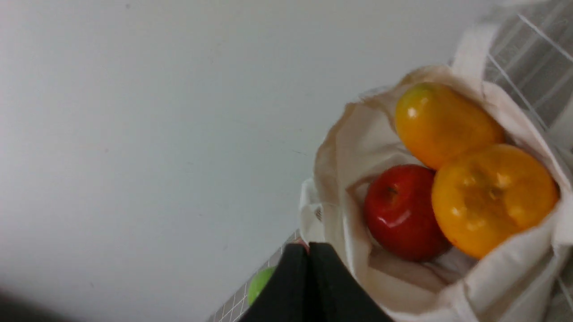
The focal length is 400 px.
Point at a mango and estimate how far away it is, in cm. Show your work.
Location: (443, 123)
Edge pixels: (430, 82), (460, 154)
Apparent size = sqrt((460 - 430)^2 + (154 - 82)^2) = 78 px
Actual size ≈ 5.5 cm
Distance from the camera = focal length * actual size / apparent size = 400 * 5.5 / 78 = 28.2 cm
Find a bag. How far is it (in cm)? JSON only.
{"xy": [349, 147], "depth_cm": 35.5}
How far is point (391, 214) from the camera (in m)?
0.310
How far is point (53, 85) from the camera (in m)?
0.541
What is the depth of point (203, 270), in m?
0.759
